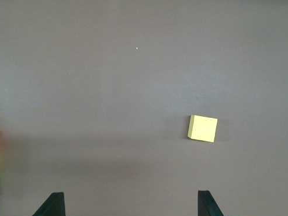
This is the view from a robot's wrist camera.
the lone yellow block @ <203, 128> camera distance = 584 millimetres
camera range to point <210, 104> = 643 millimetres
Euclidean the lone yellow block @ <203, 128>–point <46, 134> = 447 millimetres
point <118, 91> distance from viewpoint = 655 millimetres
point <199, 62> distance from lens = 646 millimetres
